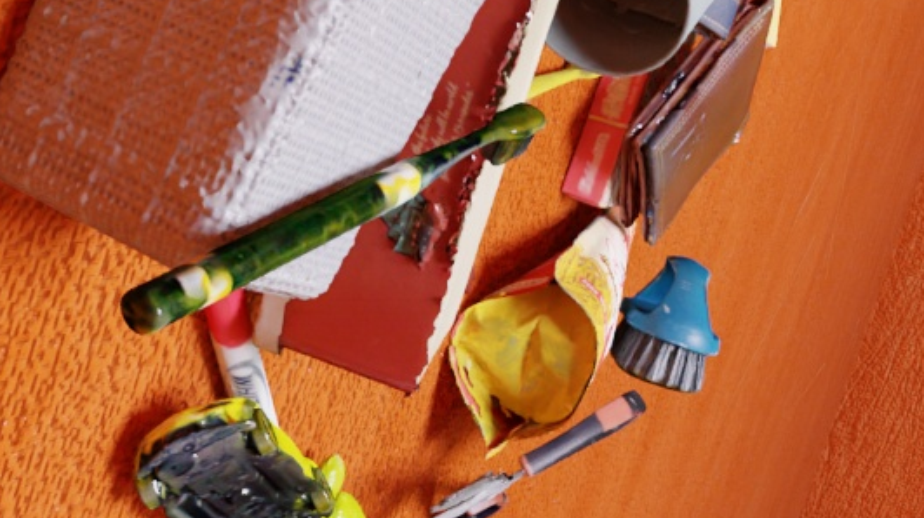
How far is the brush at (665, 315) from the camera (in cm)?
91.9
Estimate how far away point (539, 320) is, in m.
0.83
